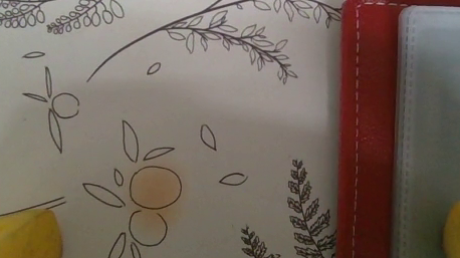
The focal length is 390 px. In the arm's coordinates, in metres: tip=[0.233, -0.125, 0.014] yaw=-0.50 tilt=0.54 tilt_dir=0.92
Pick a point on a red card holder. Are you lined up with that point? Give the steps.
Red card holder: at (369, 141)
Going straight down, the gripper lands at: (251, 218)
Error right in the picture ≈ 0.029 m
Error up in the picture ≈ 0.019 m
Picture right, in the arm's axes = (cos(yaw), sin(yaw)) = (cos(-0.50), sin(-0.50)) = (0.878, -0.479)
Picture up, in the arm's axes = (-sin(yaw), cos(yaw)) = (0.479, 0.878)
Move = error right · picture right + error up · picture up = 0.029 · (0.878, -0.479) + 0.019 · (0.479, 0.878) = (0.035, 0.003) m
Goal = tip + move = (0.233, -0.125) + (0.035, 0.003) = (0.268, -0.122) m
Distance to move = √(0.035² + 0.003²) = 0.035 m
Lined up (within 0.02 m)? 0.035 ≥ 0.02, so no
